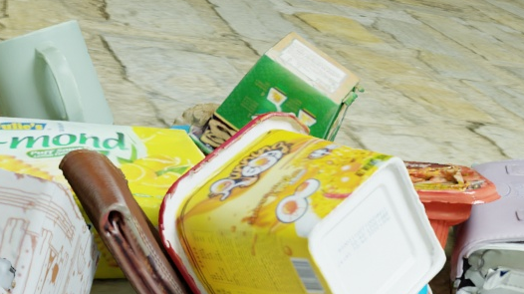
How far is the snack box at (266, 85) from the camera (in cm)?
82.7
